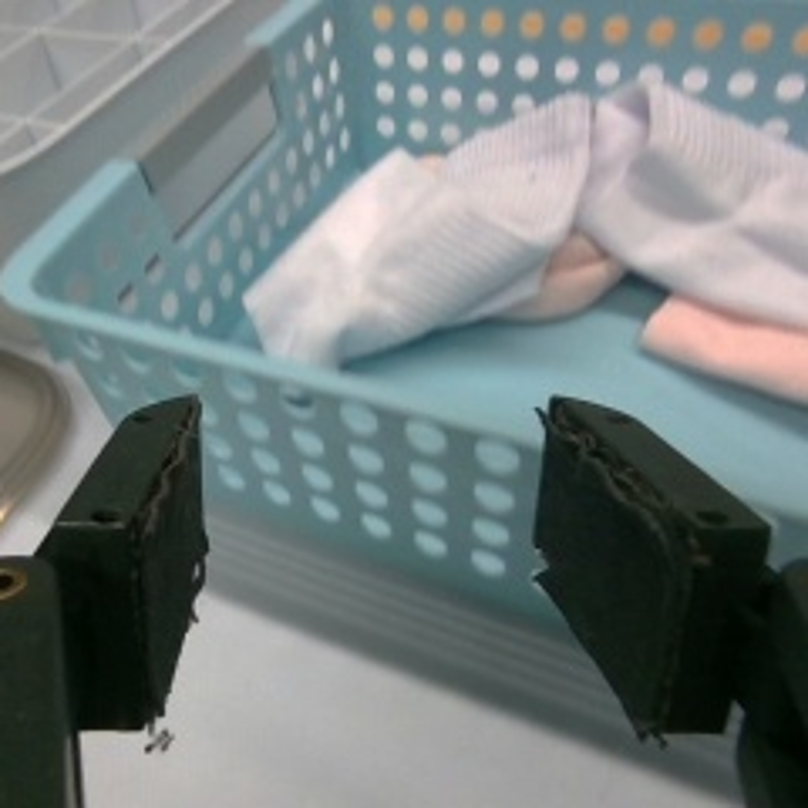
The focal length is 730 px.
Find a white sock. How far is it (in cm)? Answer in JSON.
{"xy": [728, 213], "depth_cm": 23.5}
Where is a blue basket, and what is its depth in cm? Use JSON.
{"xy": [375, 456], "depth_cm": 16.6}
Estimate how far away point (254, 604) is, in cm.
20.7
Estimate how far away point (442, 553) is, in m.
0.187
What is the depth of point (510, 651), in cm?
18.9
